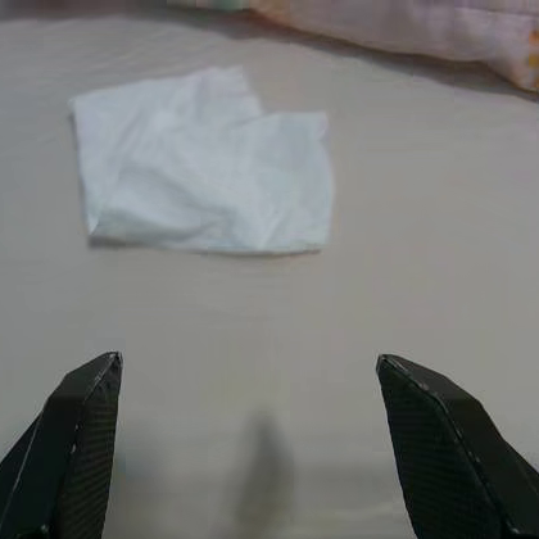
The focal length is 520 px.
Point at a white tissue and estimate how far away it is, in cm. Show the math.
Pixel: (186, 167)
Edge pixels: (81, 176), (327, 153)
Apparent span = √((327 − 81)² + (176 − 153)²) = 247 px
Actual span ≈ 11.9 cm
Distance from the camera = focal length × actual span ÷ apparent span = 520 × 11.9 ÷ 247 = 25.1 cm
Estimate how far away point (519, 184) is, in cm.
22.7
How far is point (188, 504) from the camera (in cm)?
19.0
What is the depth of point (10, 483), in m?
0.073
